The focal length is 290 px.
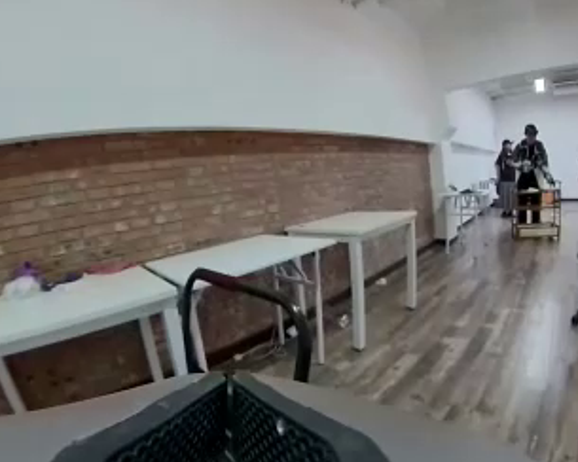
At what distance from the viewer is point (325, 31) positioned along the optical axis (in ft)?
6.849

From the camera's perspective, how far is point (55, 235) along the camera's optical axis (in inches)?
40.59

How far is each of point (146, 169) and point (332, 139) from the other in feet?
4.997

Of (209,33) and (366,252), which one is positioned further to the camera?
(366,252)

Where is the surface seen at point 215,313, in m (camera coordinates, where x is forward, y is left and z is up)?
(1.620, 0.427, -0.493)

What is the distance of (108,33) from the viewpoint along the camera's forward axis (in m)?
1.031

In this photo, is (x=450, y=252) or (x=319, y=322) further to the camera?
(x=450, y=252)

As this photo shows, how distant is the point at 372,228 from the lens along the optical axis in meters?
1.680

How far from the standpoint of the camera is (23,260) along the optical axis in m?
0.928

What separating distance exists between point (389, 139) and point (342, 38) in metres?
1.114

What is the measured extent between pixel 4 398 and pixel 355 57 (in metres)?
3.388

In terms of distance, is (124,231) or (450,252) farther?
(450,252)

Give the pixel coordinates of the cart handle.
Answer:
(251, 298)

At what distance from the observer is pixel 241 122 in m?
1.564

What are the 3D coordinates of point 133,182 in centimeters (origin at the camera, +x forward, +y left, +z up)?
(128.1, 76.4, 25.0)

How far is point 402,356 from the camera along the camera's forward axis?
1576 millimetres

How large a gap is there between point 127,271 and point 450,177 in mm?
4016

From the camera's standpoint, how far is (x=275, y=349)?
178.4 cm
